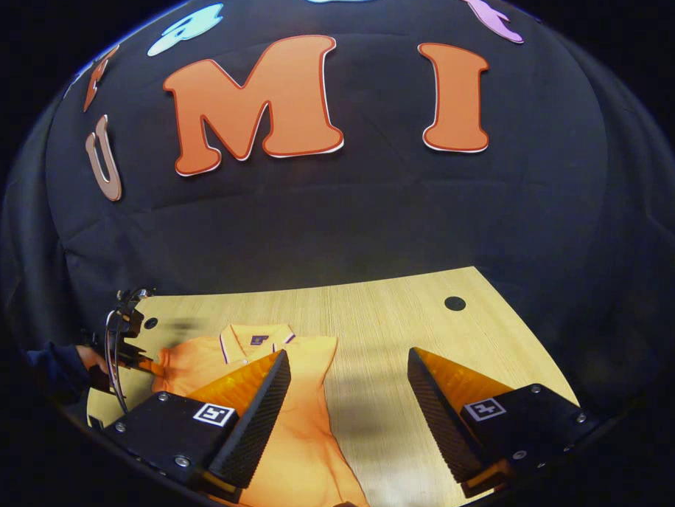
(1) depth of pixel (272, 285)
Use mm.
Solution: 606
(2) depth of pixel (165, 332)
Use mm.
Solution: 460
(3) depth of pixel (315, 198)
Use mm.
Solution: 459
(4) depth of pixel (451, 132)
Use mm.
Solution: 368
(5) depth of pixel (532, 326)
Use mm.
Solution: 674
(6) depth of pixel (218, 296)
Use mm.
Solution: 603
